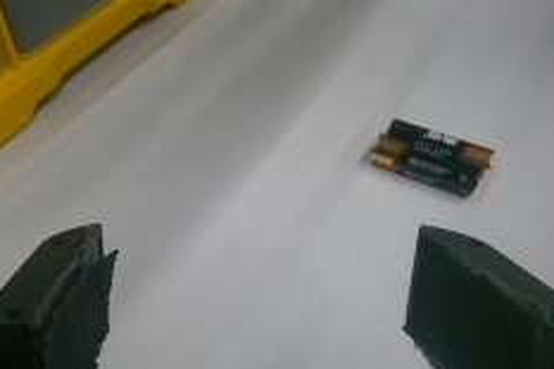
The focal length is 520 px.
What would the battery measure tip to tip, in centimetres?
=> 4.9cm
I want to know how far the battery is from the camera. Answer in centimetres.
=> 24.7cm
